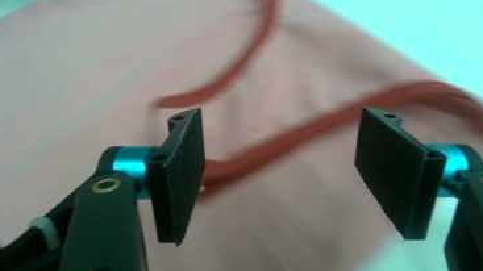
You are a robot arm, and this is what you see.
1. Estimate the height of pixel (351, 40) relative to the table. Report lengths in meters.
It's 0.000 m up.
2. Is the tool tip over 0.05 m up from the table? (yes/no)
No.
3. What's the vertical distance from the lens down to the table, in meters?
It's 0.122 m up.
